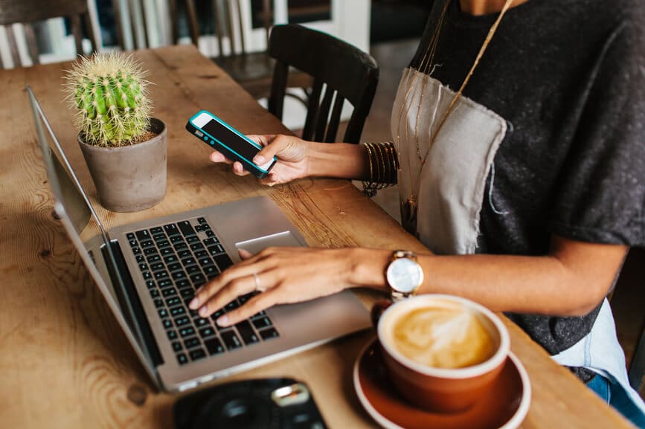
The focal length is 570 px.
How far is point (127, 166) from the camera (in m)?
0.910
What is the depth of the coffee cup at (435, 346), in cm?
53.0
